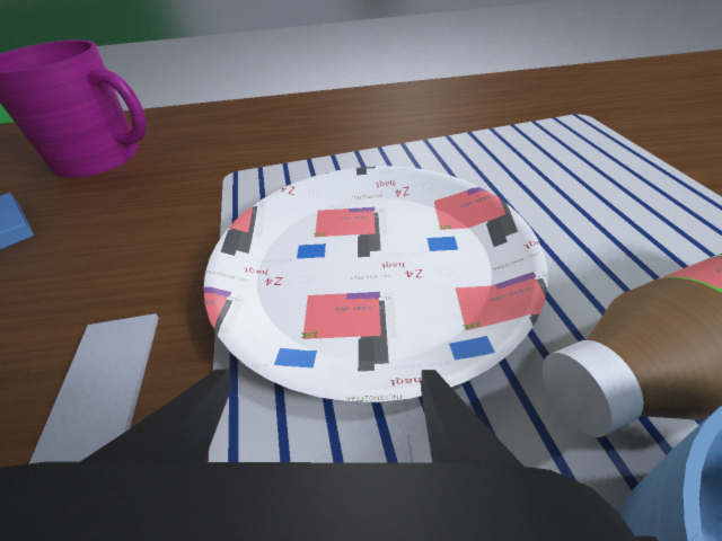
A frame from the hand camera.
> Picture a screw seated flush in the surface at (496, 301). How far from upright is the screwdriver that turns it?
25°
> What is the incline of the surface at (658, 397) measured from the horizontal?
68°
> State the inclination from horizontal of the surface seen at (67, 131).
87°
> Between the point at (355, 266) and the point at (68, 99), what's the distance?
257 mm
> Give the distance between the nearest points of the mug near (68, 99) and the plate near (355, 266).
142 mm
